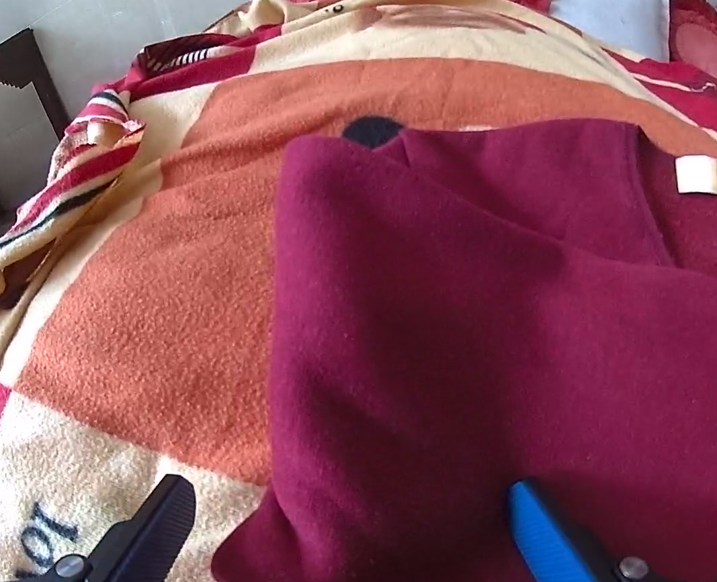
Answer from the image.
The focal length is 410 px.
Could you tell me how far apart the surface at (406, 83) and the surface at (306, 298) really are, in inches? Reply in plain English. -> 6.0 inches or so.
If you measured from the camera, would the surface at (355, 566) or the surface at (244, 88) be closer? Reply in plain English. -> The surface at (355, 566) is the nearer one.
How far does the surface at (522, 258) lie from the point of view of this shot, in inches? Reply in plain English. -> The surface at (522, 258) sits about 5.3 inches away.
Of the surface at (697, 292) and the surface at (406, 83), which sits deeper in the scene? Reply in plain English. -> The surface at (406, 83), by depth.
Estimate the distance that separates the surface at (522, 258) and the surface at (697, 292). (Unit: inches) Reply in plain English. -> Just about 3.1 inches.
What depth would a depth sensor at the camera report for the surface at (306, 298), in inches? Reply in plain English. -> It's roughly 4.4 inches from the lens.
